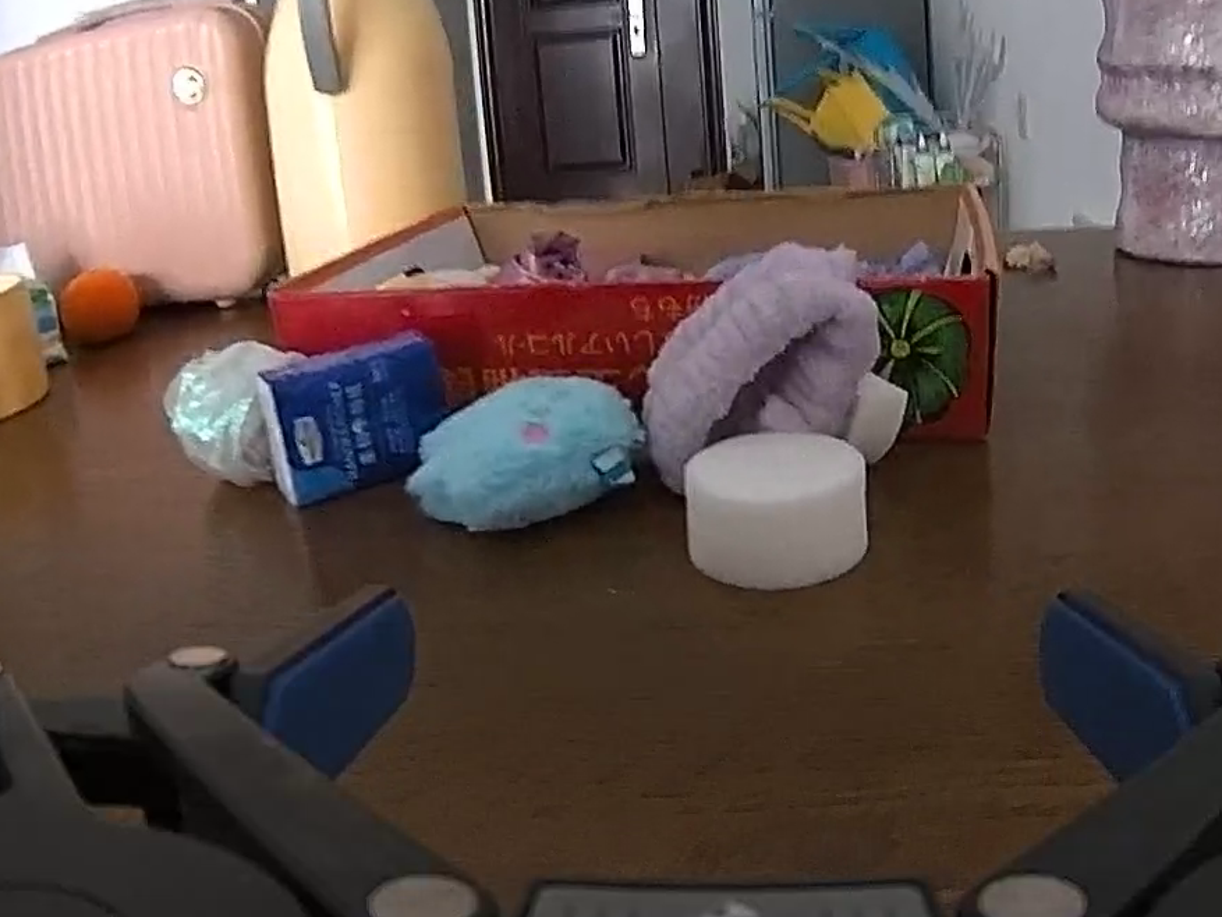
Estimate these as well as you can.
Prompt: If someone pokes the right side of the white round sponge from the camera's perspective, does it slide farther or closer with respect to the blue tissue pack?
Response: Closer.

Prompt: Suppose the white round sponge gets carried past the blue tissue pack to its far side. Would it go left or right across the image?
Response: Left.

